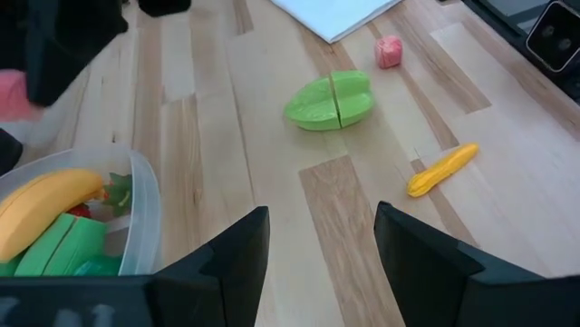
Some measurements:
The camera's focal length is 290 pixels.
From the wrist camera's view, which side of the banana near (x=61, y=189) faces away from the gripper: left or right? Left
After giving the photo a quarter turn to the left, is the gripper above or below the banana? Above
